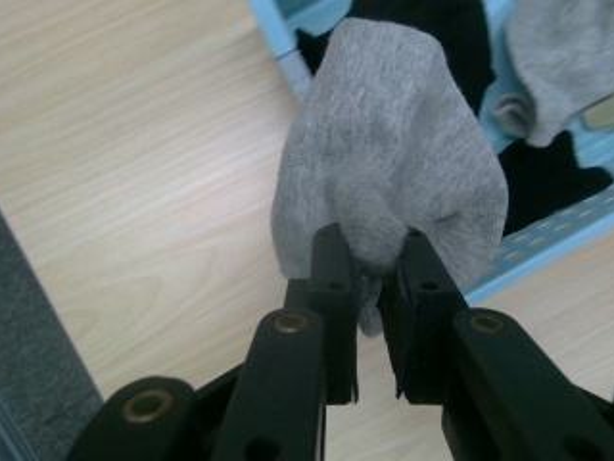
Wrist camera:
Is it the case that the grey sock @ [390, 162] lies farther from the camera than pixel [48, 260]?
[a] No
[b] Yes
[a] No
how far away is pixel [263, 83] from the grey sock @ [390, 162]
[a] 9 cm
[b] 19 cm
[b] 19 cm
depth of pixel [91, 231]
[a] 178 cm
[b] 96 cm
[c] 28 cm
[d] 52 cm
[c] 28 cm
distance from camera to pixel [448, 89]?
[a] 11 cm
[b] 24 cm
[a] 11 cm
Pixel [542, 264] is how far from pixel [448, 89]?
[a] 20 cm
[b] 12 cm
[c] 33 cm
[b] 12 cm
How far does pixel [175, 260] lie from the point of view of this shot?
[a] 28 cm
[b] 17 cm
[a] 28 cm
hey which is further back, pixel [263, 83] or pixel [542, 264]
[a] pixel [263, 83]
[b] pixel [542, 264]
[a] pixel [263, 83]
